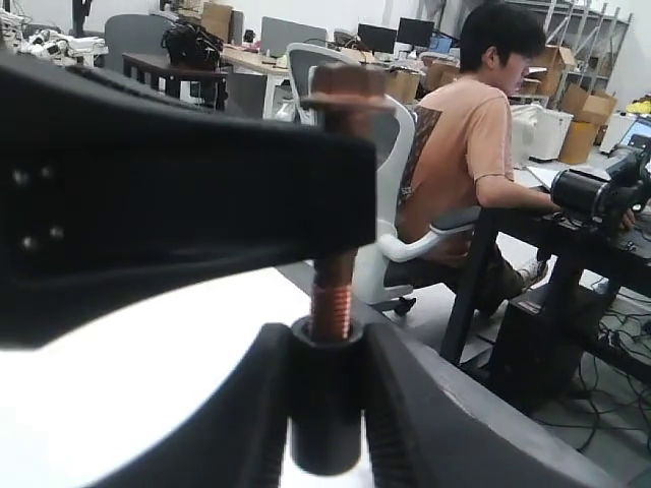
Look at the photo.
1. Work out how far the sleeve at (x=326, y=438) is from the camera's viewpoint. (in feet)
approximately 0.4 ft
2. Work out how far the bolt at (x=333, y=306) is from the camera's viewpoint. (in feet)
approximately 0.4 ft
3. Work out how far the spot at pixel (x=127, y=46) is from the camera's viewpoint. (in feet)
approximately 8.4 ft
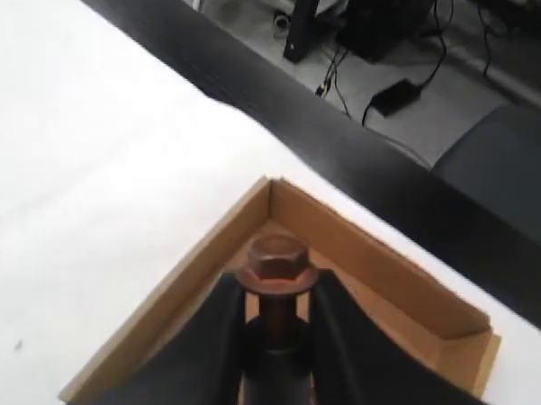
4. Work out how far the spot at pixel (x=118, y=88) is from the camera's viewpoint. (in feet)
approximately 1.1 ft
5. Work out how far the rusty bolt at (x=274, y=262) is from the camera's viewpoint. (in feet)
approximately 0.4 ft
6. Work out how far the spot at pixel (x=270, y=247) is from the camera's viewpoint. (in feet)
approximately 0.4 ft
